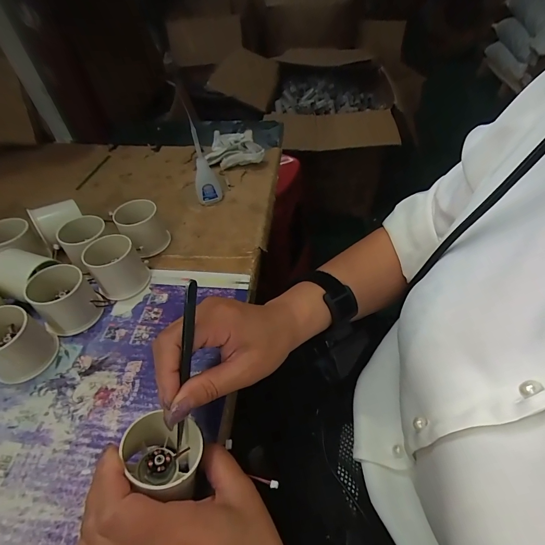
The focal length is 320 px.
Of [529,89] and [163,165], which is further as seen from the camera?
[163,165]

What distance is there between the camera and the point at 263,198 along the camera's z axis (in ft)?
1.555

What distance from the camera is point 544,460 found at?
0.488 feet

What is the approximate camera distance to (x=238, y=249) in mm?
398

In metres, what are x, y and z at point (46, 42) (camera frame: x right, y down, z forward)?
(-0.341, -0.347, 0.481)

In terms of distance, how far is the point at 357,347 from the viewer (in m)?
0.322

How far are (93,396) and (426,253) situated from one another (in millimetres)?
341

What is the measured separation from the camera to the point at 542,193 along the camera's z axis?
18.5 cm

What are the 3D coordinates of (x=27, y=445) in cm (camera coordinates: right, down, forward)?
(-19.9, 14.0, 25.9)

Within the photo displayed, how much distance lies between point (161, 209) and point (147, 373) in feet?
0.821

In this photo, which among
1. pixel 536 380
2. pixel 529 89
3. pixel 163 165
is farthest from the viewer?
pixel 163 165

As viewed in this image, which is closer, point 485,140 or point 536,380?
point 536,380

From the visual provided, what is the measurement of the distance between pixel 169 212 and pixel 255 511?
0.375m

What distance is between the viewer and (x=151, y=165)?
547 mm

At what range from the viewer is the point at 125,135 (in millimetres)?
652

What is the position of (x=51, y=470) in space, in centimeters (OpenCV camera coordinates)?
(-17.1, 15.4, 24.7)

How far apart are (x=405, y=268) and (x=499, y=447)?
0.660 feet

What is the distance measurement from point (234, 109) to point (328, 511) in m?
1.293

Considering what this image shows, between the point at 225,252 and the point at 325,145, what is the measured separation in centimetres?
87.4

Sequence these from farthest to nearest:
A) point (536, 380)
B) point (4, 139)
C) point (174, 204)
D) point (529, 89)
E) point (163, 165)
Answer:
point (4, 139)
point (163, 165)
point (174, 204)
point (529, 89)
point (536, 380)

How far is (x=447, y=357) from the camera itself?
0.657 ft

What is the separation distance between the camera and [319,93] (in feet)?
5.050

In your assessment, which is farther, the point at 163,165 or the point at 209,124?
the point at 209,124
